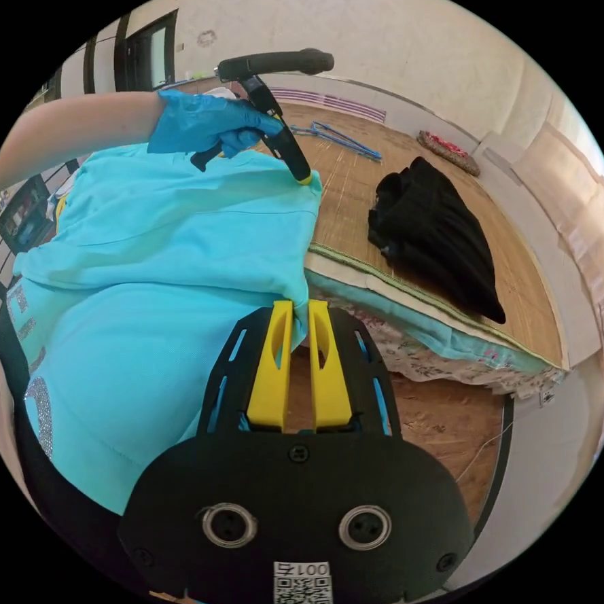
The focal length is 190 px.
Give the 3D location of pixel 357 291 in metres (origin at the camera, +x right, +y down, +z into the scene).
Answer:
(0.075, -0.015, 0.255)

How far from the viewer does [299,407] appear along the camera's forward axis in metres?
0.666

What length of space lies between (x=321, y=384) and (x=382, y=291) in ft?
0.714

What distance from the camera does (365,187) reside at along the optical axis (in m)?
0.399

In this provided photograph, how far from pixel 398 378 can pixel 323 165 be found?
0.868 m

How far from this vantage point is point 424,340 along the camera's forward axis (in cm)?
28.4

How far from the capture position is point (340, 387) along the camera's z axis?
6.8cm

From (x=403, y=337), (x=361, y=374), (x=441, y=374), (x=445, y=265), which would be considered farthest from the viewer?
(x=441, y=374)

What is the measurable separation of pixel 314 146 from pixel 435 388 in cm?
115.5

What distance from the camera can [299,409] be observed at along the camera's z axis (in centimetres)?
66.3

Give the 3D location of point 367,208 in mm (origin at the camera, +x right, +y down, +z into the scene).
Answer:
(132, -187, 344)

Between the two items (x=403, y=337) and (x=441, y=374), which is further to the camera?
(x=441, y=374)

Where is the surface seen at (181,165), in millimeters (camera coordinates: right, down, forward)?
(-265, -303, 306)

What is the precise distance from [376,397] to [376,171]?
0.639 metres

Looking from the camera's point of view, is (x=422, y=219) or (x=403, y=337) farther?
(x=403, y=337)

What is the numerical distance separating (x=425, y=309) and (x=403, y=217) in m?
0.142

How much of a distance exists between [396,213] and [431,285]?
12.7cm

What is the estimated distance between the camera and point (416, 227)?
23.4 cm

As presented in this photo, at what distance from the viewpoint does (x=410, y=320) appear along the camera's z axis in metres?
0.266

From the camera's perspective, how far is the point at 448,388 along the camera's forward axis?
0.762 metres

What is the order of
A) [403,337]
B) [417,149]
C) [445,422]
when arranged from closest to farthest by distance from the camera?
[403,337], [445,422], [417,149]

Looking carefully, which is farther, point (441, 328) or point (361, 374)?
point (441, 328)

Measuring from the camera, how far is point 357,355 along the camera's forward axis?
3.15 inches
